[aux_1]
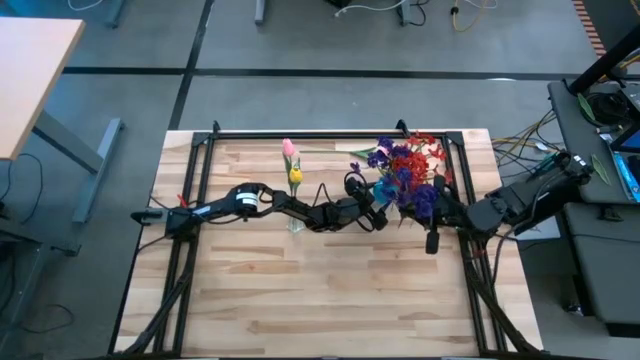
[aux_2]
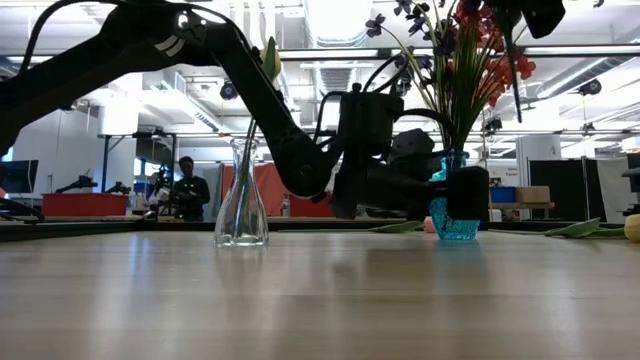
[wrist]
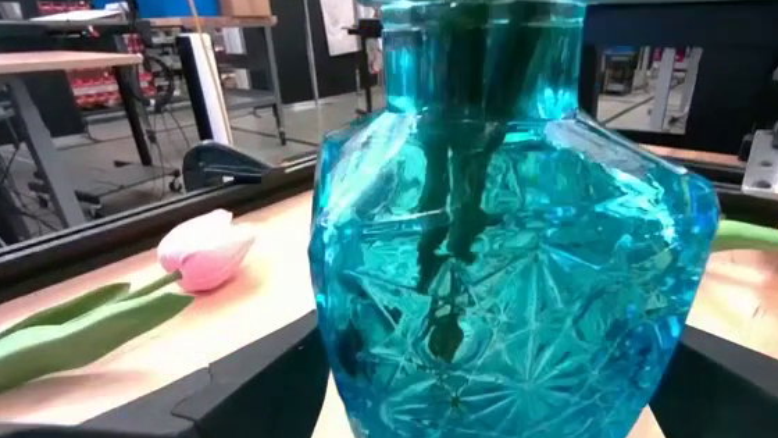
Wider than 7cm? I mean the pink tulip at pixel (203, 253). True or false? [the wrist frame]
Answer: False.
